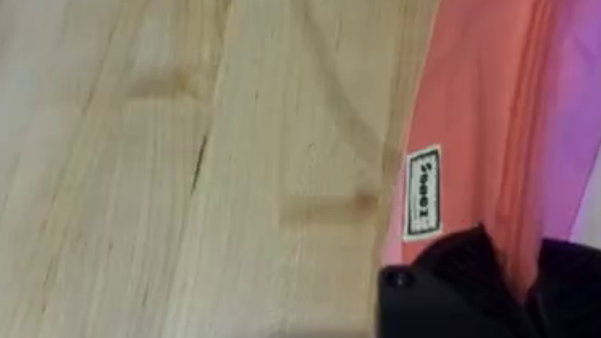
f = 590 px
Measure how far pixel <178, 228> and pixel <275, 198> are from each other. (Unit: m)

0.048

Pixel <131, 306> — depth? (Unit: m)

0.277

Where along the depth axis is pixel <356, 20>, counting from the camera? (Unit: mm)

322

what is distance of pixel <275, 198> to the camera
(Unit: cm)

28.8

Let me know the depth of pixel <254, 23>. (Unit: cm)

33.0

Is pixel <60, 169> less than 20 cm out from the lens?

no

